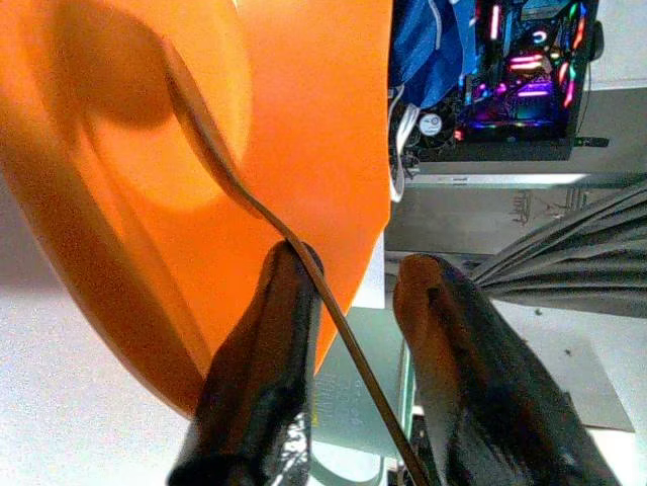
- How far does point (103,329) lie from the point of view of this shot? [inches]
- Somewhere near 2.7 inches.
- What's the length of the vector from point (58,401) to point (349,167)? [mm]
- Approximately 163 millimetres.
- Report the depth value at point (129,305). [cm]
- 7.1 centimetres from the camera.
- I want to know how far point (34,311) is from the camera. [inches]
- Roughly 4.2 inches from the viewpoint.
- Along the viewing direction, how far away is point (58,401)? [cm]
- Point (58,401) sits about 11.8 centimetres away.
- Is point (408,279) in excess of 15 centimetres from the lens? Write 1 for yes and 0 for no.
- 0
